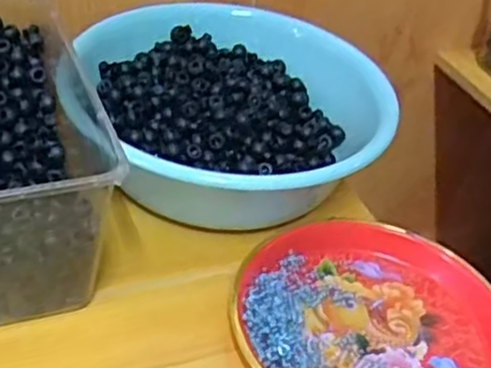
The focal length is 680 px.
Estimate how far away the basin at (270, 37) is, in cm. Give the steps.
Endpoints: (89, 81), (390, 83)
True size ≈ 28.7 cm
Size in the image = √((390 − 89)² + (83 − 81)²) = 301 px
Depth = focal length × true size ÷ size in the image = 680 × 28.7 ÷ 301 = 64.8 cm
